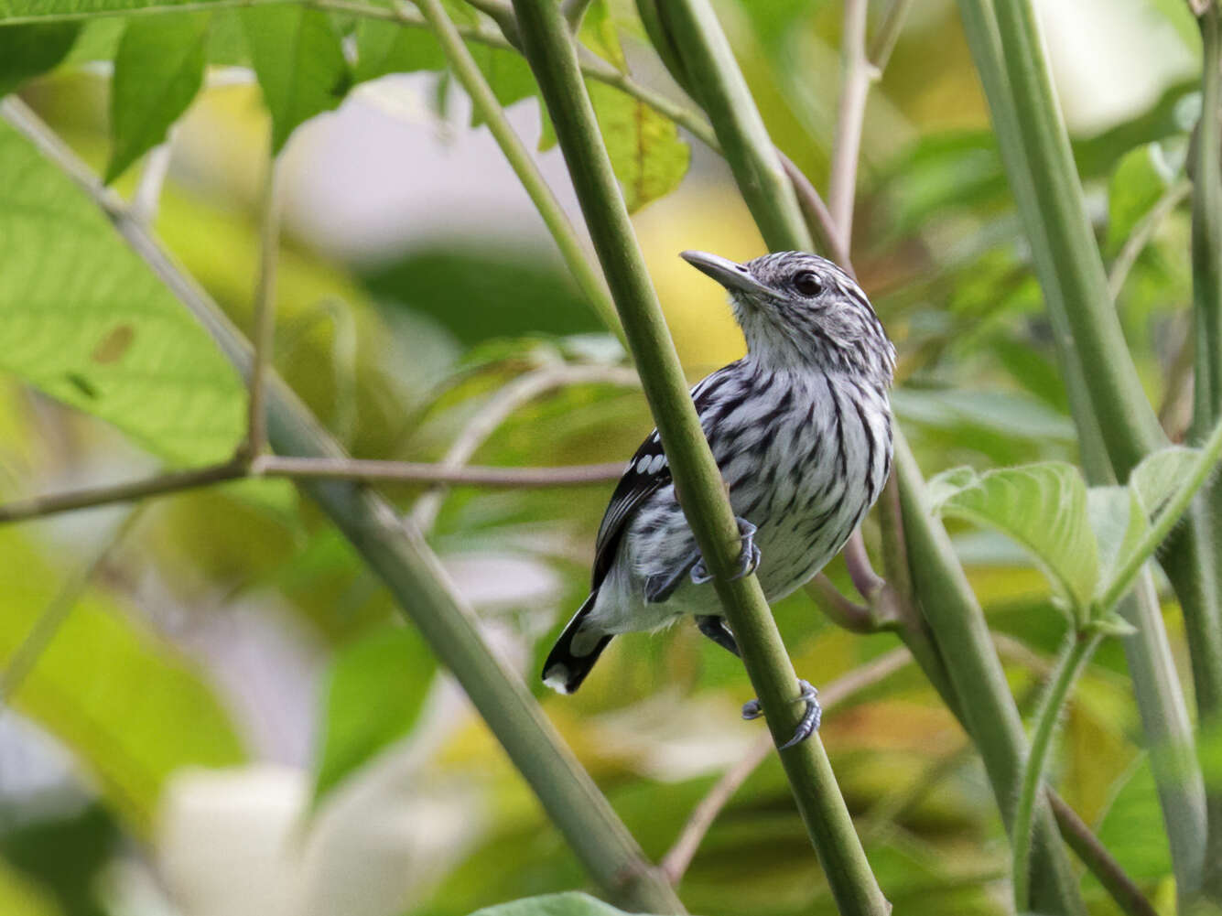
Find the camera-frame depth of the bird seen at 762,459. I'd say 385mm.
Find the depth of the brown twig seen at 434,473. I'd say 382mm.
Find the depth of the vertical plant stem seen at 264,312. I'd say 381mm.
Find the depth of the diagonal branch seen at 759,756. I'd say 386mm.
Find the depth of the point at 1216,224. I'd say 342mm.
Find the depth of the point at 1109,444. I'd say 330mm.
